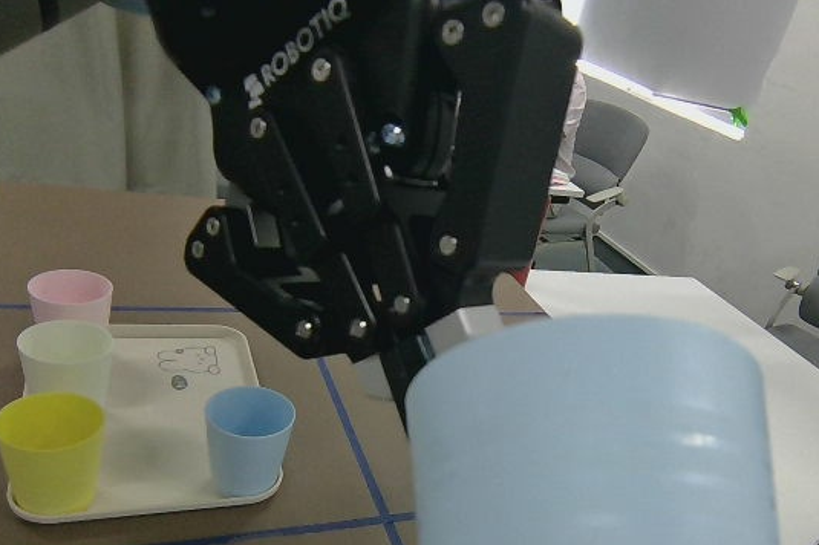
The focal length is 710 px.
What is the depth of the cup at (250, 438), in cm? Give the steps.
Actual size ≈ 9.8 cm
Opposite edges: (250, 386), (250, 495)
Size in pixels = 495 - 386 = 109 px
Depth = focal length * actual size / size in pixels = 710 * 9.8 / 109 = 63.8 cm
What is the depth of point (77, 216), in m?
1.049
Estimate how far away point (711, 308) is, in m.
1.638
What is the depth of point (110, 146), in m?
1.653
